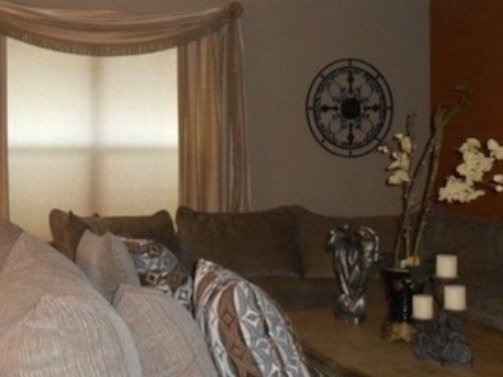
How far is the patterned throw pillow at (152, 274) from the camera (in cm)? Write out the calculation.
Endpoints: (119, 237), (190, 310)
Actual size: about 40.6 cm
Size in the image = sqrt((190 - 119)^2 + (310 - 237)^2) = 102 px
Focal length: about 750 px
Distance from the camera = focal length * actual size / size in the image = 750 * 40.6 / 102 = 298.5 cm
